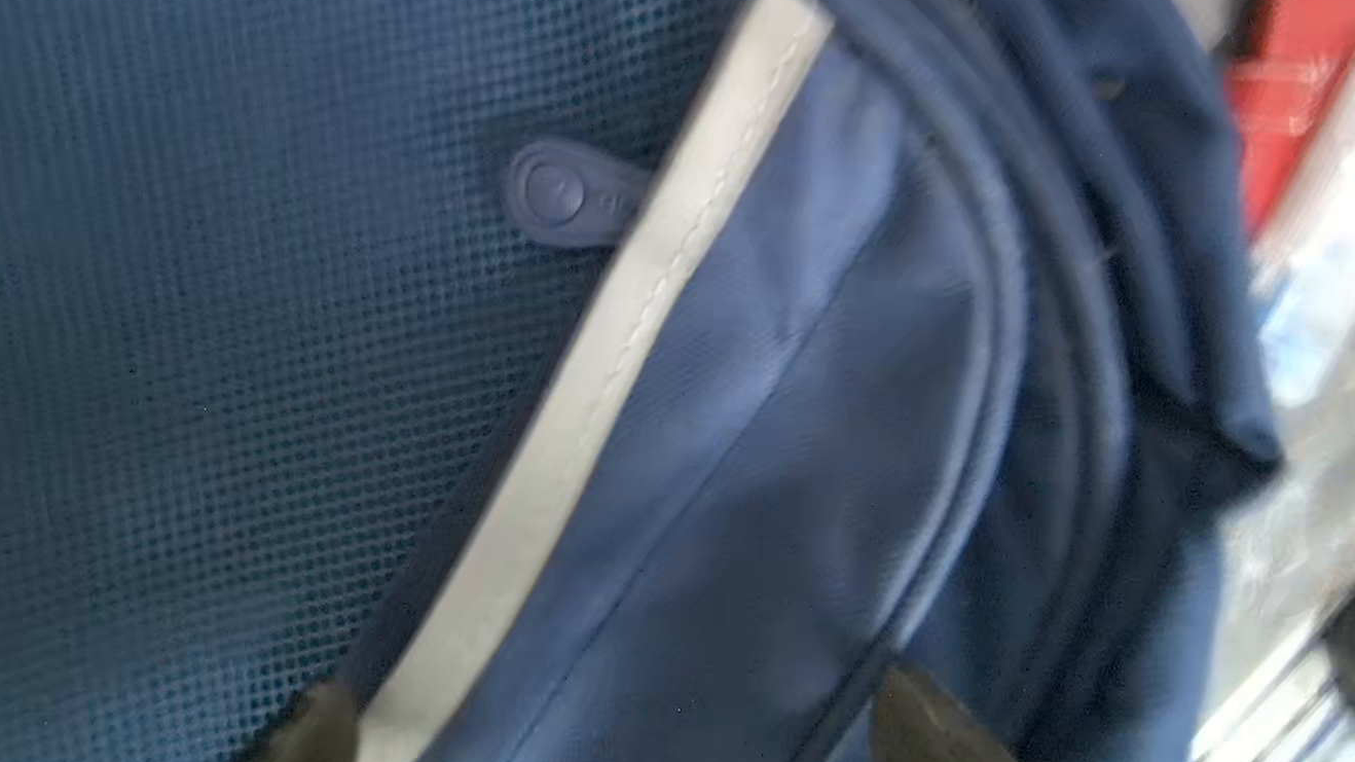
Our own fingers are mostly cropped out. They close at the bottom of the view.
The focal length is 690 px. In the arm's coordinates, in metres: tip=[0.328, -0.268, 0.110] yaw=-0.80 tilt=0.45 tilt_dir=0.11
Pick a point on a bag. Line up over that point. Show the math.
Bag: at (124, 373)
Going straight down, the gripper lands at: (504, 490)
Error right in the picture ≈ -0.065 m
Error up in the picture ≈ 0.044 m
Picture right, in the arm's axes = (cos(yaw), sin(yaw)) = (cos(-0.80), sin(-0.80)) = (0.697, -0.717)
Picture up, in the arm's axes = (-sin(yaw), cos(yaw)) = (0.717, 0.697)
Move = error right · picture right + error up · picture up = -0.065 · (0.697, -0.717) + 0.044 · (0.717, 0.697) = (-0.014, 0.077) m
New position = tip + move = (0.328, -0.268) + (-0.014, 0.077) = (0.314, -0.191) m
Length of the move = √((-0.014)² + 0.077²) = 0.078 m
Lined up before the move (within 0.02 m)? 0.078 ≥ 0.02, so no
